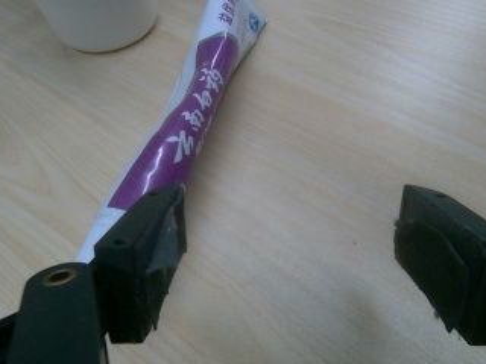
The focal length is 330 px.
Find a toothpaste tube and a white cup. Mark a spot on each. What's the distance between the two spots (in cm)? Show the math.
Toothpaste tube: pixel (233, 21), depth: about 18.1 cm
White cup: pixel (99, 26), depth: about 20.2 cm
Gap across the image: about 8.5 cm
Depth gap = 20.2 - 18.1 = 2.1 cm
Straight-line distance = sqrt(gap across the image^2 + depth gap^2) = sqrt(8.5^2 + 2.1^2) = 8.8 cm
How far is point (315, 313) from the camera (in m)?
0.13
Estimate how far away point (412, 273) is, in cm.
9.0
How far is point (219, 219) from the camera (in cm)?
15.0
